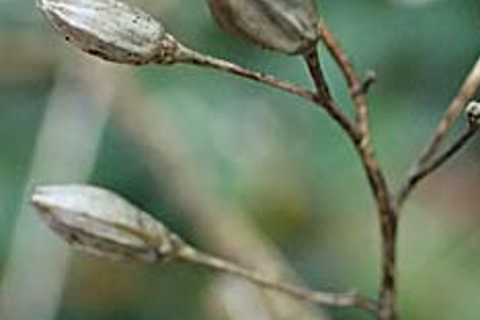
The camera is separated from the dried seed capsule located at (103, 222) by 19.7cm.
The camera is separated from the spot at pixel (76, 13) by 18.0cm.
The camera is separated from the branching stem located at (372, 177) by 18.6cm.
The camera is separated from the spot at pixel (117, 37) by 18.1cm.
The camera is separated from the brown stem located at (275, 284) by 19.2cm.
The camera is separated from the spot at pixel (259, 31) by 18.3cm.
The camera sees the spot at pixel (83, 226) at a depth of 19.7cm.
